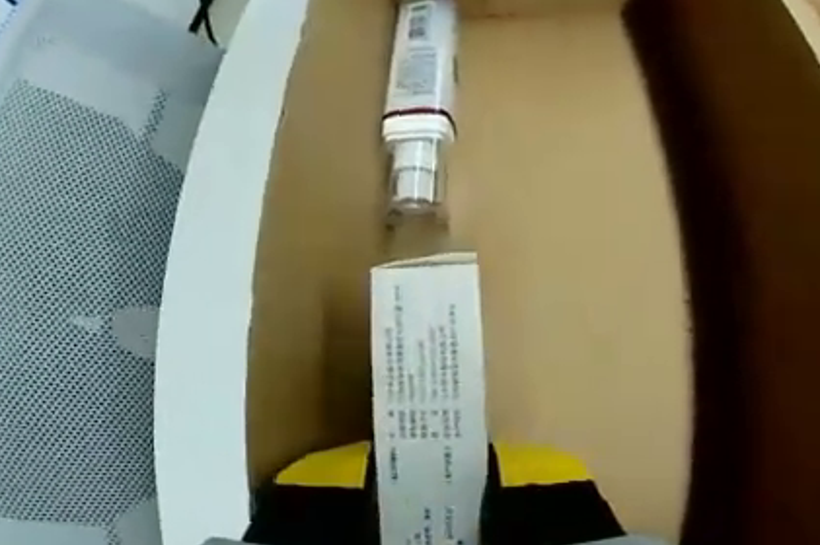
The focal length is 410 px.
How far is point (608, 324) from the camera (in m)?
0.145
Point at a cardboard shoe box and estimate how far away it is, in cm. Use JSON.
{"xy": [678, 203], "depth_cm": 14.8}
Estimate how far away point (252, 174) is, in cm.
20.3
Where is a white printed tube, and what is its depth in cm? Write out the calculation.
Location: (419, 127)
Opposite edges: (386, 104), (453, 105)
Apparent size = sqrt((453 - 386)^2 + (105 - 104)^2) = 67 px
Actual size ≈ 2.7 cm
Distance from the camera = focal length * actual size / apparent size = 410 * 2.7 / 67 = 16.5 cm
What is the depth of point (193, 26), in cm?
144.4
